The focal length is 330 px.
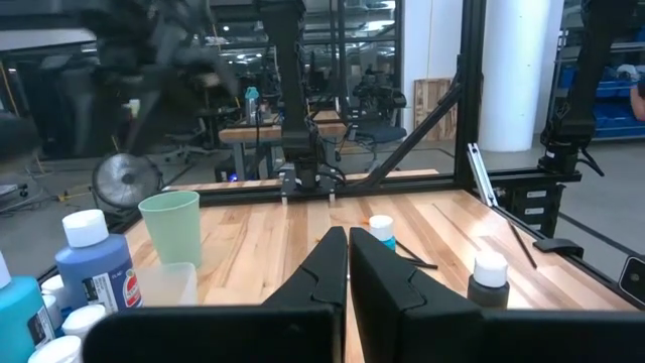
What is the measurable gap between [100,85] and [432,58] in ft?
13.357

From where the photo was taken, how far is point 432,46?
3.791 meters

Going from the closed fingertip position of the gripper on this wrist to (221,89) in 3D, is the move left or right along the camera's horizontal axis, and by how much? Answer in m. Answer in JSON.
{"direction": "left", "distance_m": 0.106}

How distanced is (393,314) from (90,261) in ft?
0.897

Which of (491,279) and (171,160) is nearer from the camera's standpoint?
(491,279)

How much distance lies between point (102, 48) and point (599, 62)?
32.88 inches

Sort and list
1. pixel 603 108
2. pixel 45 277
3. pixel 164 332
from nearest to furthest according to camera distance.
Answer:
pixel 164 332 → pixel 45 277 → pixel 603 108

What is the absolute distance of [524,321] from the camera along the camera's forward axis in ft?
0.118

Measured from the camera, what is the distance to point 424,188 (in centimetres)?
75.3

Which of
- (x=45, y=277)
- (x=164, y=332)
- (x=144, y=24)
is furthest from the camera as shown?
(x=45, y=277)

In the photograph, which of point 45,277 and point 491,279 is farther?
point 45,277

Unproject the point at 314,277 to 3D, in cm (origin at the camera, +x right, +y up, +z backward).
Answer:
(-0.2, -2.0, -6.9)

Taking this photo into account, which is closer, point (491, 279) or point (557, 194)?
point (491, 279)

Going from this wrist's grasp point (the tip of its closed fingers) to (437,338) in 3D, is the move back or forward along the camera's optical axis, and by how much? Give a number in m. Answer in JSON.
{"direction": "back", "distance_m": 0.063}

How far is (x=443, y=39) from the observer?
3.759 meters

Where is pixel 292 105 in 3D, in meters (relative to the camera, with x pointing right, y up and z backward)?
(-0.066, 0.162, -0.667)

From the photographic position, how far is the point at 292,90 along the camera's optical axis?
654 mm

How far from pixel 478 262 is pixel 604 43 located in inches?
24.77

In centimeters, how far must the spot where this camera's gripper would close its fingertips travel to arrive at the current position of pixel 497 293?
23.9

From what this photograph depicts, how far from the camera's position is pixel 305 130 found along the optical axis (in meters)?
0.683

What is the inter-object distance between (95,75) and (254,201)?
1.584 ft

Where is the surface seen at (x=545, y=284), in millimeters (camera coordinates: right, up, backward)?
(278, -126, -407)

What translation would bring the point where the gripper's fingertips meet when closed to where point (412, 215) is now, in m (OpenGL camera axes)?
(0.160, -0.040, -0.524)

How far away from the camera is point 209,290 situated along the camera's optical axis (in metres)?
0.435

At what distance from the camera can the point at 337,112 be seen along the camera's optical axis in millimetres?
2367

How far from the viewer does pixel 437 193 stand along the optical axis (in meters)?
0.741

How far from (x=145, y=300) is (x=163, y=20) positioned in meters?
0.314
